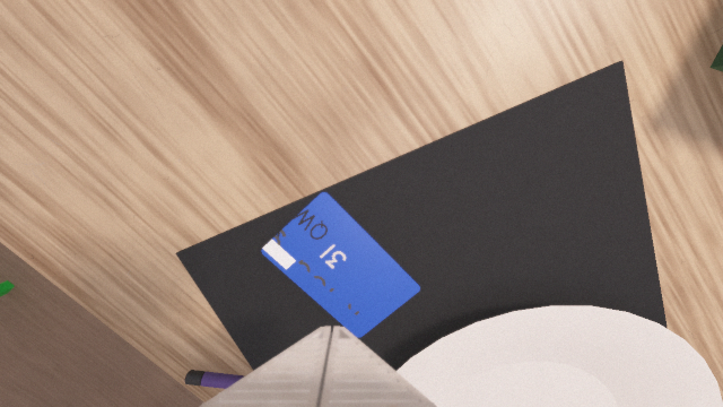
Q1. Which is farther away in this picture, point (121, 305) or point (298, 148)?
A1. point (121, 305)

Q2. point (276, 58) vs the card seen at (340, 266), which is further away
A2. card seen at (340, 266)

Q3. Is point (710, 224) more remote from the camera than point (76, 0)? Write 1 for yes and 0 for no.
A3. 1

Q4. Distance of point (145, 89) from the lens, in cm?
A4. 14.8

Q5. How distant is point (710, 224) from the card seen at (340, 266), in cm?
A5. 22.4

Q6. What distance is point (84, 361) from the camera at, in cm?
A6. 117.4

